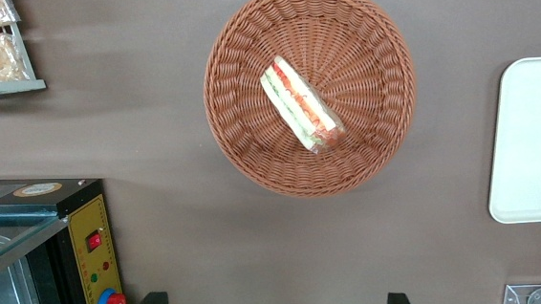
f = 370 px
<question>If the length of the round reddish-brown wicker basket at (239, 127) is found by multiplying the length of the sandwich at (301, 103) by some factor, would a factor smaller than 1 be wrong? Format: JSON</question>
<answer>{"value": "yes"}</answer>
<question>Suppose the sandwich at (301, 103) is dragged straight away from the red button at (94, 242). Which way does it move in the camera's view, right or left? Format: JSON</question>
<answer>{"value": "right"}</answer>
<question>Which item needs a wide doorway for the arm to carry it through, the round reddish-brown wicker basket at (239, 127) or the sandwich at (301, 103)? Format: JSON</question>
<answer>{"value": "the round reddish-brown wicker basket"}</answer>
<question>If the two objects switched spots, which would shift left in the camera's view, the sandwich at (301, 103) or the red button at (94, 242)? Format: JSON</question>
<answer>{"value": "the sandwich"}</answer>
